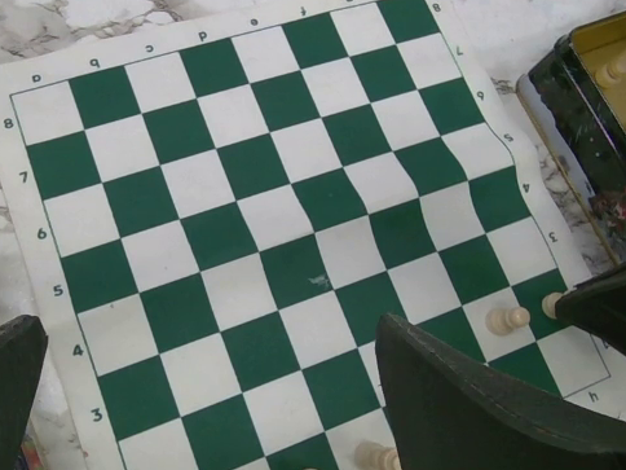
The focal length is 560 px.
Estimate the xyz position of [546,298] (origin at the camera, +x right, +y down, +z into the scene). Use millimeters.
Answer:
(146, 41, 377)

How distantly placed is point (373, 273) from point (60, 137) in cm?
21.0

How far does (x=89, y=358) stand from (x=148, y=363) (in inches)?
1.28

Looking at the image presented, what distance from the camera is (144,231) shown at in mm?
325

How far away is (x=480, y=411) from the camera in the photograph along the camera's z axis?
91mm

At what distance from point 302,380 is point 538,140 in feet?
0.785

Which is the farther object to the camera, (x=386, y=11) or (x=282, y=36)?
(x=386, y=11)

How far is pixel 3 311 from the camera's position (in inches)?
11.53

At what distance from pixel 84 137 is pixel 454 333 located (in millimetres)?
258

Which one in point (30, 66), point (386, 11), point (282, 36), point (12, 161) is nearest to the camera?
point (12, 161)

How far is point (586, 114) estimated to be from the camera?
38.0cm

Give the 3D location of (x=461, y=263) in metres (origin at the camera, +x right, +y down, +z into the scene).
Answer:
(0.092, 0.019, 0.371)

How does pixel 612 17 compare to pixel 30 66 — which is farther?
pixel 612 17

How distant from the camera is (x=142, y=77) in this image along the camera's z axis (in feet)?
1.162

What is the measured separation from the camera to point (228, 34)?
0.379 meters

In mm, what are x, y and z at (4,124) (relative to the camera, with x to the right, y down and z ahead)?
(-189, -68, 323)

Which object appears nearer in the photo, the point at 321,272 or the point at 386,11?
the point at 321,272

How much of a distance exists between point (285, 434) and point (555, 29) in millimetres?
355

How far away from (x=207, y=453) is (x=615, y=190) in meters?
0.298

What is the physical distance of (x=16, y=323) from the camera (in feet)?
0.409

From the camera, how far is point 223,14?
38.3cm

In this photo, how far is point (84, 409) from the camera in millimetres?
289

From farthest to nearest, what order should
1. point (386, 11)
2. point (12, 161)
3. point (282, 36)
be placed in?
point (386, 11)
point (282, 36)
point (12, 161)
